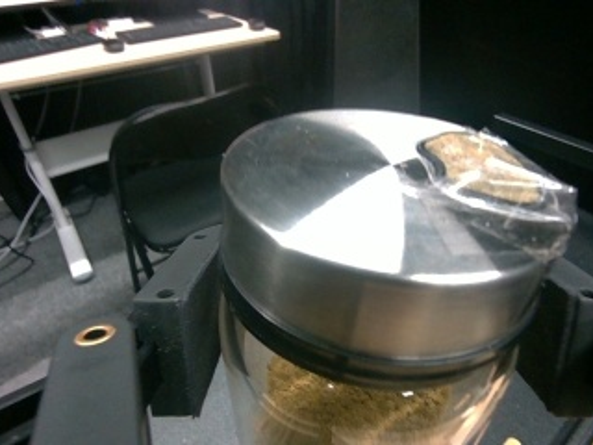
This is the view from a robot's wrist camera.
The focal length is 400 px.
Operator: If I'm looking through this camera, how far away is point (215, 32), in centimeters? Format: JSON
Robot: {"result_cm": 157.1}
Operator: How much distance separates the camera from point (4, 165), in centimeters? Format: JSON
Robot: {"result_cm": 166.2}
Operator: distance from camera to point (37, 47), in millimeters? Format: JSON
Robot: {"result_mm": 1333}
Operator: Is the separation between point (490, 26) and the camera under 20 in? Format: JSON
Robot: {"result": false}
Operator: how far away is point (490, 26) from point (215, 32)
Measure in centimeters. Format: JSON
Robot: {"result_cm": 102.5}
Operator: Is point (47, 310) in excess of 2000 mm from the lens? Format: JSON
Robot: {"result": false}
